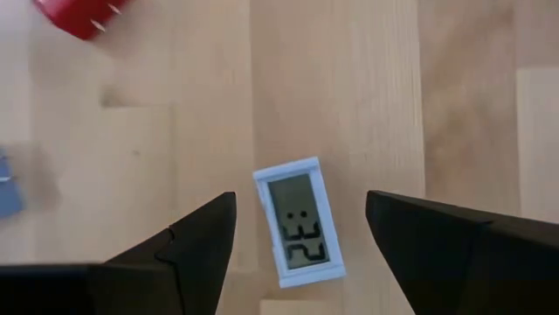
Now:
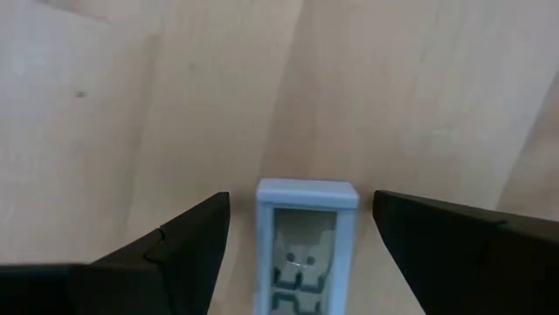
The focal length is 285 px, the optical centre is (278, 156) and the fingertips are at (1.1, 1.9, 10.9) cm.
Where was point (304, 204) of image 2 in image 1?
[285, 174]
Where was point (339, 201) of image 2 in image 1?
[306, 165]
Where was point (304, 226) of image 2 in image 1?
[291, 189]
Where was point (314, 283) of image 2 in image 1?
[311, 230]
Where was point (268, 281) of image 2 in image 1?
[279, 238]
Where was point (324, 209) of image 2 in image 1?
[299, 173]
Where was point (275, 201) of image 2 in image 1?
[266, 177]
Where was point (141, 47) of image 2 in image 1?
[165, 114]
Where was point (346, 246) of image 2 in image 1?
[323, 196]
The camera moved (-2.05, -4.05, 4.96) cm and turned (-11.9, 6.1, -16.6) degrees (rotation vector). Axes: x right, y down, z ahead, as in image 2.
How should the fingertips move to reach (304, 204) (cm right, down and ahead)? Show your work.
Same point in image 1: (285, 174)
Lens distortion: small
Without the rotation = (285, 174) rotated by (11.9, -6.1, 16.6) degrees = (258, 112)
Disparity in y = 112 - 204 = -92 px
Pixels from centre = 112 - 156 = -44 px
Depth = (focal length * move down - pixels from centre * move ahead) / disparity = (285 * (-4.05) - (-44) * 4.96) / (-92) = (-1154.25 - (-218.24)) / (-92) = -936.01 / (-92) = 10.2 cm
Right of the camera = (x - centre x) * depth / focal length = (304 - 278) * 10.2 / 285 = 0.9 cm
Down from the camera = (y - centre y) * depth / focal length = (204 - 156) * 10.2 / 285 = 1.7 cm
Offset = (right, down, depth) - fingertips = (0.9, 1.7, 10.2) - (1.1, 1.9, 10.9) = (-0.2, -0.2, -0.7) cm
Between the fingers? yes
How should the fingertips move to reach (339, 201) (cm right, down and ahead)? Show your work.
Same point in image 1: (306, 165)
Lens distortion: small
Without the rotation = (306, 165) rotated by (11.9, -6.1, 16.6) degrees = (281, 110)
Disparity in y = 110 - 201 = -91 px
Pixels from centre = 110 - 156 = -46 px
Depth = (focal length * move down - pixels from centre * move ahead) / disparity = (285 * (-4.05) - (-46) * 4.96) / (-91) = (-1154.25 - (-228.16)) / (-91) = -926.09 / (-91) = 10.2 cm
Right of the camera = (x - centre x) * depth / focal length = (339 - 278) * 10.2 / 285 = 2.2 cm
Down from the camera = (y - centre y) * depth / focal length = (201 - 156) * 10.2 / 285 = 1.6 cm
Offset = (right, down, depth) - fingertips = (2.2, 1.6, 10.2) - (1.1, 1.9, 10.9) = (1.1, -0.3, -0.7) cm
Between the fingers? yes
